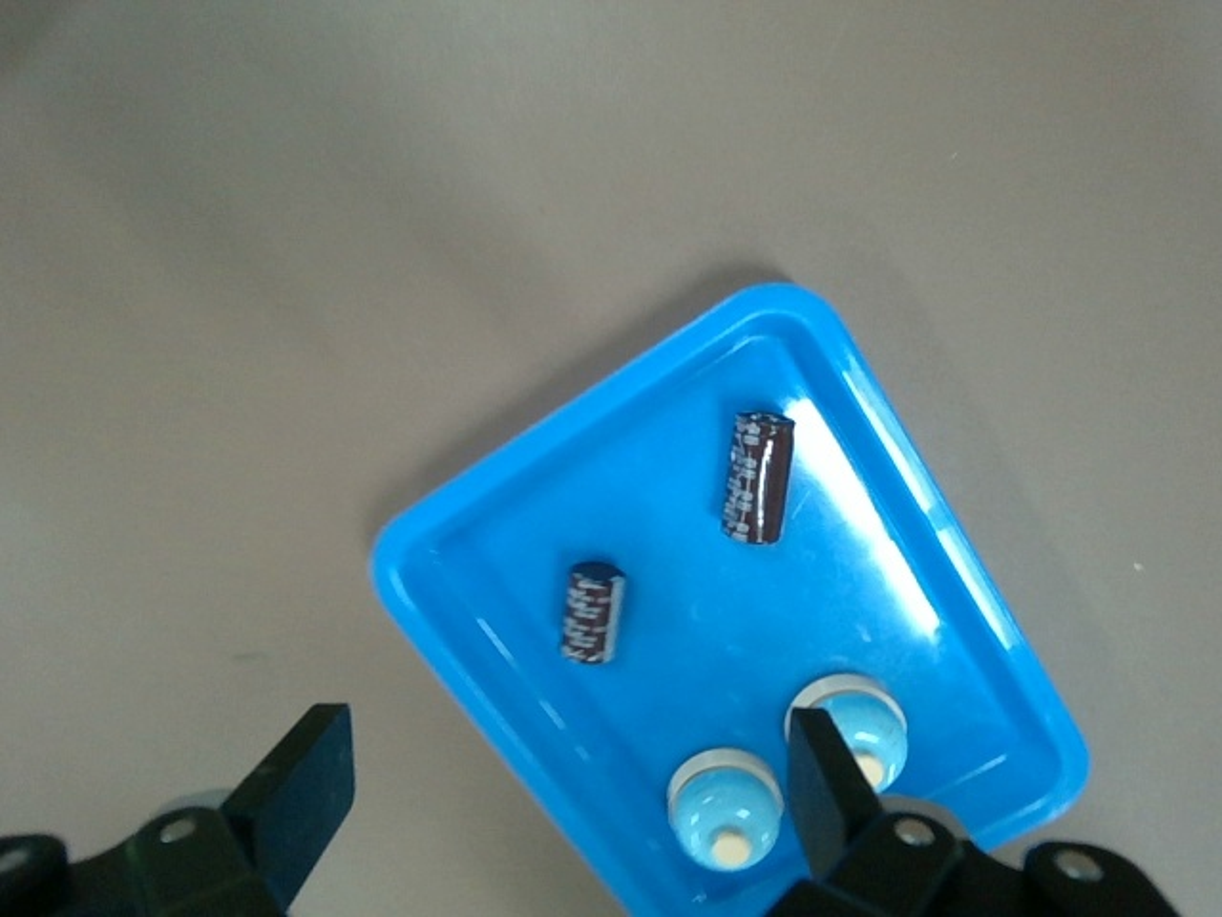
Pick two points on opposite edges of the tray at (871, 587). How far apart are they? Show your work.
Physical size: about 26.1 cm
Opposite edges: (528, 788), (952, 518)
Size in the image = sqrt((952 - 528)^2 + (788 - 518)^2) = 503 px
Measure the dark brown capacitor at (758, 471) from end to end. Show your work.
Physical size: about 6.4 cm
Opposite edges: (750, 543), (766, 413)
Size in the image = sqrt((766 - 750)^2 + (543 - 413)^2) = 131 px
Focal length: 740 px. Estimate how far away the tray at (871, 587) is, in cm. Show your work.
Depth = focal length * physical size / size in the image = 740 * 26.1 / 503 = 38.4 cm
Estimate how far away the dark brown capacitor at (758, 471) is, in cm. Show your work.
Depth = focal length * physical size / size in the image = 740 * 6.4 / 131 = 36.2 cm
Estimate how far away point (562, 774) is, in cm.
41.0
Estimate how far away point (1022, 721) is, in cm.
39.8
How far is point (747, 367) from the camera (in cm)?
36.9
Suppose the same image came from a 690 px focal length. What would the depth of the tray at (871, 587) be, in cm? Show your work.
Depth = focal length * physical size / size in the image = 690 * 26.1 / 503 = 35.8 cm
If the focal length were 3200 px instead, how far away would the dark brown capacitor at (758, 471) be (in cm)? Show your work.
Depth = focal length * physical size / size in the image = 3200 * 6.4 / 131 = 156.3 cm
